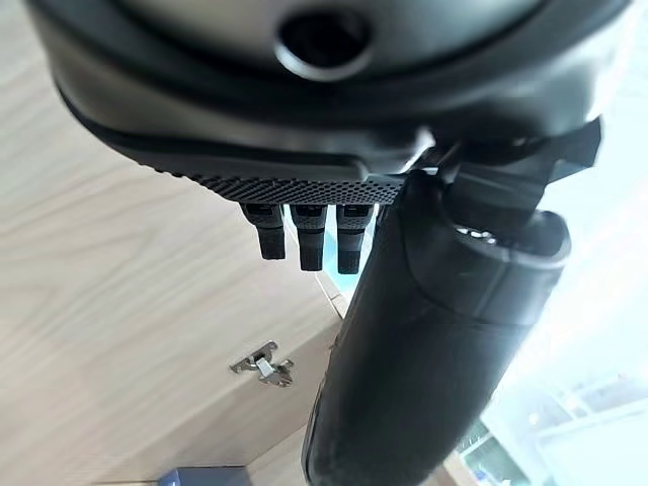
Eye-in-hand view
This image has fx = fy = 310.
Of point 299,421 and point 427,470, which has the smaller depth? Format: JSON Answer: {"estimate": "point 427,470"}
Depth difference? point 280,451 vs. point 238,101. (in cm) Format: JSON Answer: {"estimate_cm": 52.5}
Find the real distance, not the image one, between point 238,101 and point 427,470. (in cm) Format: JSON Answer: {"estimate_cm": 9.2}
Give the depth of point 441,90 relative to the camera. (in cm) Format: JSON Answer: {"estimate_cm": 5.0}
